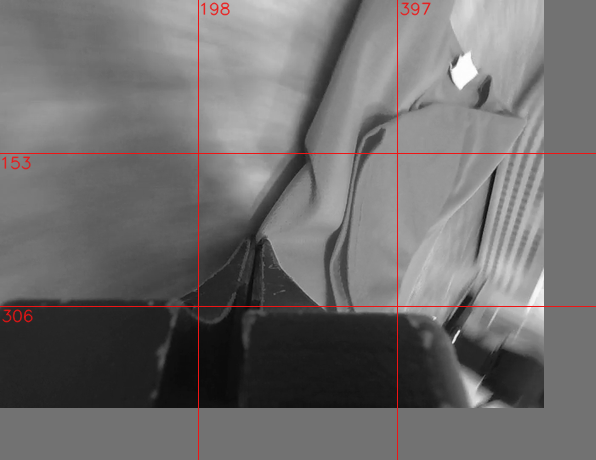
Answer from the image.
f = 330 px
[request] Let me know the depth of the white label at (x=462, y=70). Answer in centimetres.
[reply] It's about 21.8 centimetres away.
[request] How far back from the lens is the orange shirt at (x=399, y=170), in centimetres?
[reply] It's about 20.4 centimetres away.
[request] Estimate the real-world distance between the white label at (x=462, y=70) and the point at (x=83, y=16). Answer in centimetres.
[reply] It comes to 22.5 centimetres.
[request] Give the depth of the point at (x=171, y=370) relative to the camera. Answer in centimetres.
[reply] Close to 3.7 centimetres.
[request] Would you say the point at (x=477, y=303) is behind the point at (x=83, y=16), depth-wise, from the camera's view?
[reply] yes
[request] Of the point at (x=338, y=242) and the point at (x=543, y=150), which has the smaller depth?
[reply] The point at (x=338, y=242) is the nearer one.
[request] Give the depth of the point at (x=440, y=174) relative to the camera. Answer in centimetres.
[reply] Estimated at 23.5 centimetres.
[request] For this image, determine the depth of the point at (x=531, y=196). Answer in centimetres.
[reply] 37.8 centimetres.
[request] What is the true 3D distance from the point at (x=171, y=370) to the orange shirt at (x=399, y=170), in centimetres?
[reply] It's about 19.5 centimetres.
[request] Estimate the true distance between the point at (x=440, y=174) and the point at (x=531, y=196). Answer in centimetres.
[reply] Around 22.9 centimetres.
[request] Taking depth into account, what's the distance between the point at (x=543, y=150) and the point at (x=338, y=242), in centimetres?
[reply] Somewhere around 30.8 centimetres.
